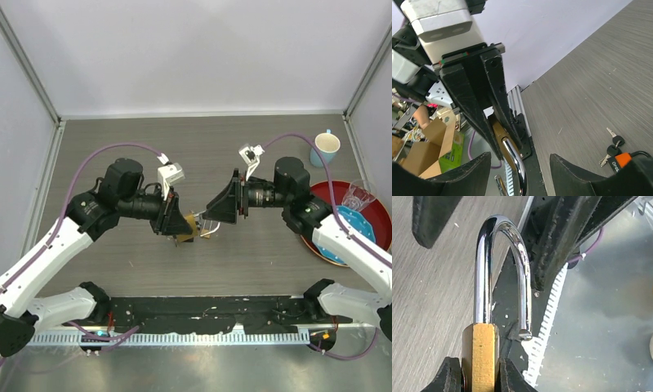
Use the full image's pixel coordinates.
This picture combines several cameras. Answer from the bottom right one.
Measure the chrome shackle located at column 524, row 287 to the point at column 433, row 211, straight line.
Approximately 6.6cm.
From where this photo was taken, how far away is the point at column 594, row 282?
Approximately 61.6cm.
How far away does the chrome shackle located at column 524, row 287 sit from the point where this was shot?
Approximately 16.1cm.
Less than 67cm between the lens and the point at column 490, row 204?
Yes.
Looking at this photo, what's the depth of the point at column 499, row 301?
Approximately 46.1cm.
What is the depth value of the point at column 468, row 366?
Approximately 10.8cm.
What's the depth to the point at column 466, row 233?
Approximately 45.4cm.
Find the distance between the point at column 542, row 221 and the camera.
Approximately 51.2cm.
